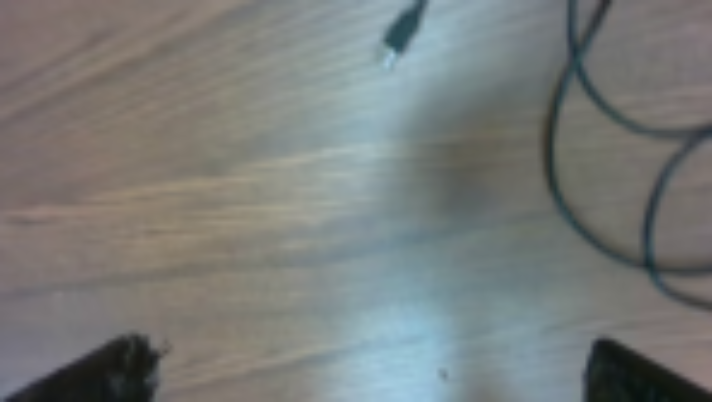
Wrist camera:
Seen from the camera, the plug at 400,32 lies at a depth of 28.9 centimetres.
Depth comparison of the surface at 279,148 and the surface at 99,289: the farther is the surface at 99,289.
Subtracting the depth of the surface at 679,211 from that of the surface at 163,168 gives 6.7 centimetres.
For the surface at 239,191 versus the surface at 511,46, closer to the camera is the surface at 511,46.
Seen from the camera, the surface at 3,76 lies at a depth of 35.9 centimetres.
